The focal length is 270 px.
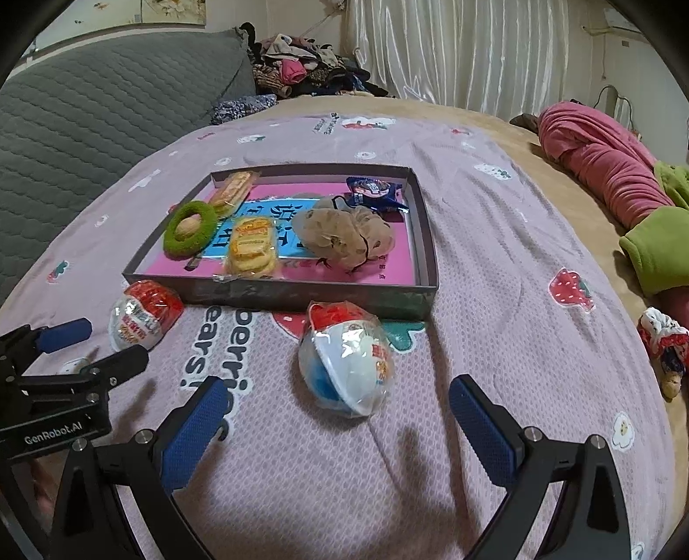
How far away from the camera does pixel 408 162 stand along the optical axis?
15.86 inches

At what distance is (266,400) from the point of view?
15.1 cm

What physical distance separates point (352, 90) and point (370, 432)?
1954mm

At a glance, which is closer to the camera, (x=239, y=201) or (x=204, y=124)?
(x=239, y=201)

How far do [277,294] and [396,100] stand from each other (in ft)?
4.54

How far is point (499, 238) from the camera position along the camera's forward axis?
273mm

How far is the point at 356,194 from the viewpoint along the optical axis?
289mm

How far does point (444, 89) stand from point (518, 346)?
8.295 feet

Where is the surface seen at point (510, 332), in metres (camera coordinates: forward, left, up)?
(0.180, -0.132, -0.039)

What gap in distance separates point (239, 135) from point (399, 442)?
28.63 inches

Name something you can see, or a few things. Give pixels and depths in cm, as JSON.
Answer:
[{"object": "blue-bottomed wrapped egg", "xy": [345, 366], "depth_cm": 12.5}]

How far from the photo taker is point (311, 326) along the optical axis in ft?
0.46

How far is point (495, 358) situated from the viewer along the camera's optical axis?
16.4cm

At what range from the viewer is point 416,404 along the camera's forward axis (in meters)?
0.15

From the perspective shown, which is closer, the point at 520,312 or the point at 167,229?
the point at 520,312

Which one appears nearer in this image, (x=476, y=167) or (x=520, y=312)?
(x=520, y=312)

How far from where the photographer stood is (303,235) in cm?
23.5

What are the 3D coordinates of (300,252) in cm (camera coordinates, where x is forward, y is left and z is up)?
(26.0, 4.3, 2.7)
